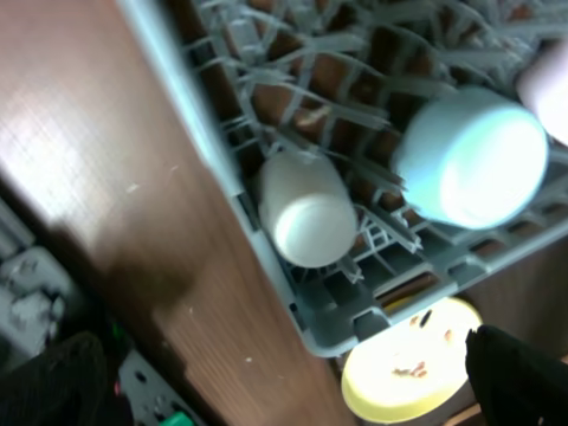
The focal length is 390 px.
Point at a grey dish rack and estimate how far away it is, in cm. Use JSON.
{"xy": [475, 39], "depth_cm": 33.3}
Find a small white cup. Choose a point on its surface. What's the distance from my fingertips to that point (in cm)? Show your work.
Where the fingertips would meet: pixel (276, 350), depth ≈ 9.5 cm
Small white cup: pixel (307, 212), depth ≈ 25.6 cm
Forward = object depth - fingertip depth = 25.6 - 9.5 = 16.1 cm
Right of the fingertips ≈ 1.9 cm
Down from the fingertips ≈ -3.5 cm
Total distance = sqrt(forward^2 + right^2 + down^2) = sqrt(16.1^2 + 1.9^2 + (-3.5)^2) = 16.6 cm
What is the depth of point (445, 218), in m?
0.30
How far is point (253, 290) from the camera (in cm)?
39.1
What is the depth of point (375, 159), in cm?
36.1
